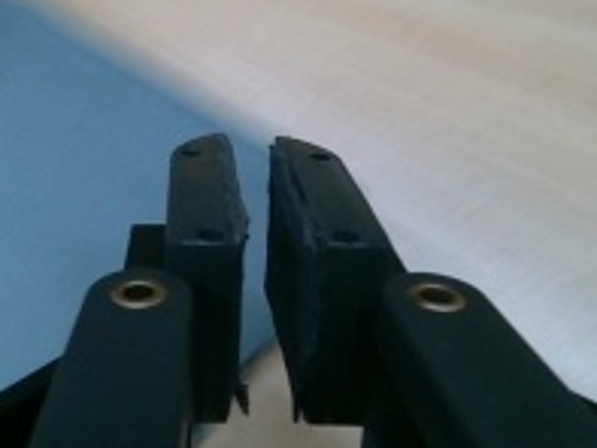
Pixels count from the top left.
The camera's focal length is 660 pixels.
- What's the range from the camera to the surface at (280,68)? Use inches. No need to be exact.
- 6 inches
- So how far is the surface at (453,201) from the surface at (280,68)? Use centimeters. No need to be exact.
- 5 centimeters
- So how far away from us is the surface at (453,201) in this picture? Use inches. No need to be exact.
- 6 inches
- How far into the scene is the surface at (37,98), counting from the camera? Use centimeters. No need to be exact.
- 16 centimeters
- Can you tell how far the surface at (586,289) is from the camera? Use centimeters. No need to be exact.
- 13 centimeters
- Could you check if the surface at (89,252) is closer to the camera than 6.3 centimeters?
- no
